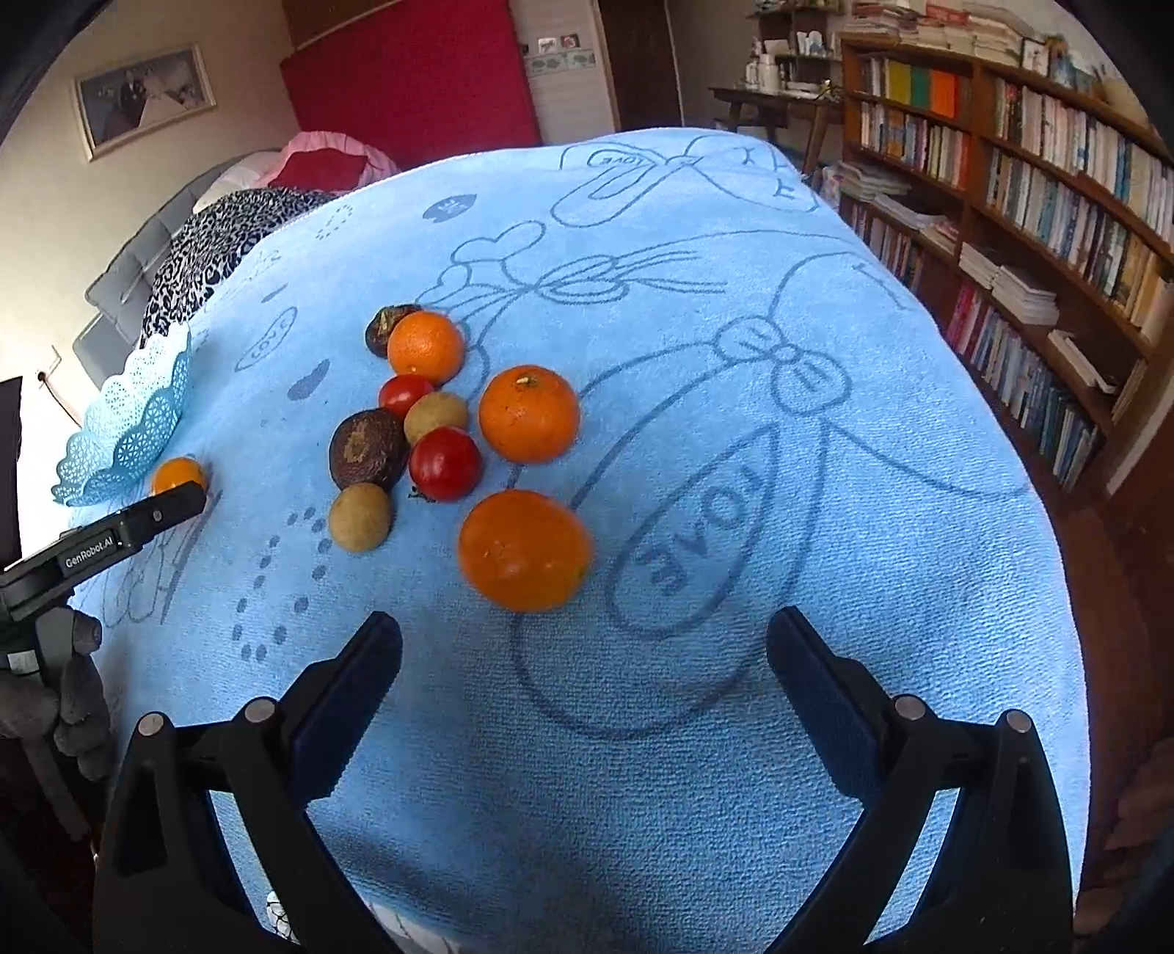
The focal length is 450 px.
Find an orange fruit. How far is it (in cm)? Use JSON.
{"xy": [523, 551], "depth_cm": 12.3}
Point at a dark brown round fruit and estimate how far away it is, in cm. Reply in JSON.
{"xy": [368, 445], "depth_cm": 17.6}
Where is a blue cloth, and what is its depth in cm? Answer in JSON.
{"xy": [601, 773], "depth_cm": 10.4}
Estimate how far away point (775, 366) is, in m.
0.188
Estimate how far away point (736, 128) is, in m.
2.187
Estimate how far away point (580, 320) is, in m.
0.232
